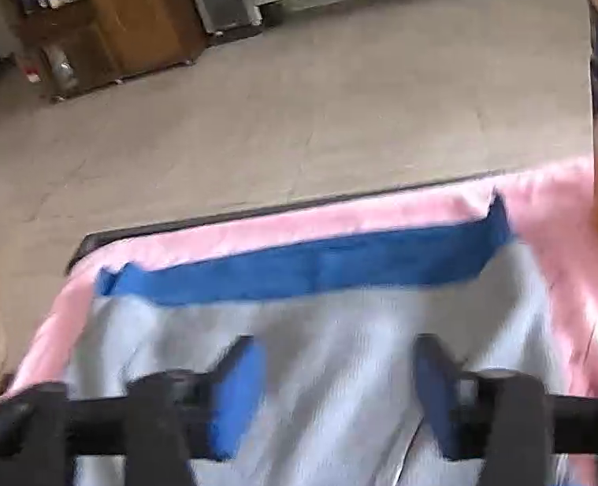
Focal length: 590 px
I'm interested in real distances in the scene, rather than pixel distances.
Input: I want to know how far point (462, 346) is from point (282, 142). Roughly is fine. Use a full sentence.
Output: The real-world distance between point (462, 346) and point (282, 142) is approximately 1.2 m.
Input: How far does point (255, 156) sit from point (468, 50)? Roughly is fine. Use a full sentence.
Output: Measured in 3D, the distance from point (468, 50) to point (255, 156) is 0.7 m.
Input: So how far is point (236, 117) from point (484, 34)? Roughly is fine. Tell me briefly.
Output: The straight-line distance between point (236, 117) and point (484, 34) is 0.8 m.
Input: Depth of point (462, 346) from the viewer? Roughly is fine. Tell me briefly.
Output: Point (462, 346) appears at a camera distance of 0.4 m.
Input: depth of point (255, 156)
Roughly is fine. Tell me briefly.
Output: The scene depth at point (255, 156) is 1.5 m.
